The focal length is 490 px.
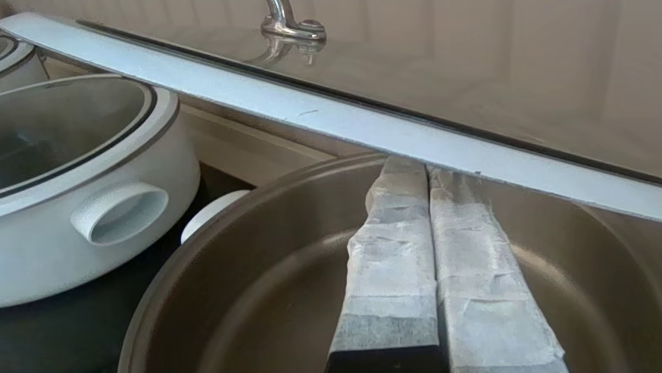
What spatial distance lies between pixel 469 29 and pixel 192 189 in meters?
0.369

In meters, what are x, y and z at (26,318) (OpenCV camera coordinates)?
(-0.293, 0.128, 0.504)

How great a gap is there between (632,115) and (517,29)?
110mm

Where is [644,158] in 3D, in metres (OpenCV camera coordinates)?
(0.242, -0.021, 0.351)

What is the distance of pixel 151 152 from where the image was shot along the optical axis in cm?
53.3

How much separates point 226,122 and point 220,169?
0.107m

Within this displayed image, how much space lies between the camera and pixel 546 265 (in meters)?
0.363

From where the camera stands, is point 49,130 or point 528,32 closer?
point 528,32

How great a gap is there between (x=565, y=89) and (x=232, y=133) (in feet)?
1.595

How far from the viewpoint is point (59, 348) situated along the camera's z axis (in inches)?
18.33

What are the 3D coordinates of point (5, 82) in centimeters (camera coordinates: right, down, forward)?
(-51.0, -16.5, 82.0)

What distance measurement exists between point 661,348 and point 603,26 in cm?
21.9

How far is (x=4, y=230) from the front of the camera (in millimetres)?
464

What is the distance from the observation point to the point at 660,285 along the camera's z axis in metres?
0.264

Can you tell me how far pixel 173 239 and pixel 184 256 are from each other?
0.197 m

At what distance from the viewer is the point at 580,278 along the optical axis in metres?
0.333

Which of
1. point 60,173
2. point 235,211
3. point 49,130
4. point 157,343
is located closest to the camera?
point 157,343

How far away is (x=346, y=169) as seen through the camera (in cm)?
42.1

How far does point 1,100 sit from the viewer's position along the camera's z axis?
66.9 centimetres

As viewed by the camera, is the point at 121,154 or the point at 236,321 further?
the point at 121,154

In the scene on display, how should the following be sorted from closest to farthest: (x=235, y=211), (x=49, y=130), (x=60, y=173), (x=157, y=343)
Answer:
(x=157, y=343), (x=235, y=211), (x=60, y=173), (x=49, y=130)

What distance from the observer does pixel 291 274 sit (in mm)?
429
